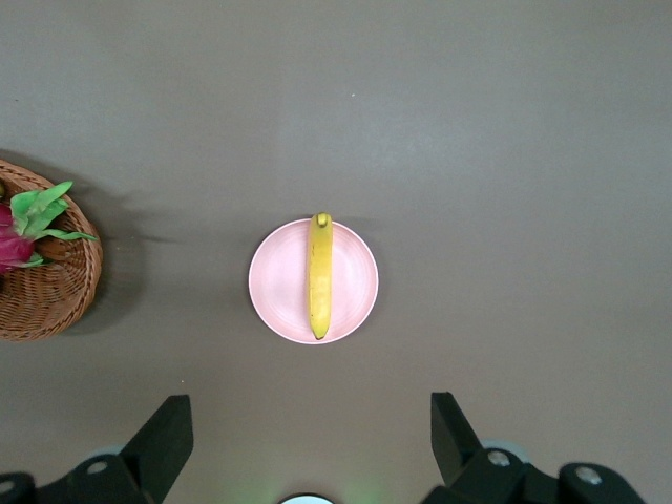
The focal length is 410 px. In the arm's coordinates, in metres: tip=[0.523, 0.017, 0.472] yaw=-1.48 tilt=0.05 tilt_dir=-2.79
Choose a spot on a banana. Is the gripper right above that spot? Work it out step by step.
Banana: pixel (320, 235)
Where the gripper would land: (323, 246)
Gap right in the image ≈ -0.004 m
Gap up in the image ≈ 0.015 m
Image right, in the arm's axes = (cos(yaw), sin(yaw)) = (cos(-1.48), sin(-1.48)) = (0.091, -0.996)
Image up, in the arm's axes = (-sin(yaw), cos(yaw)) = (0.996, 0.091)
Move = gap right × image right + gap up × image up = -0.004 × (0.091, -0.996) + 0.015 × (0.996, 0.091) = (0.015, 0.005) m
New position = tip + move = (0.523, 0.017) + (0.015, 0.005) = (0.538, 0.022) m
Distance to move = √(0.015² + 0.005²) = 0.016 m
Lined up (within 0.02 m)? 0.016 < 0.02, so yes
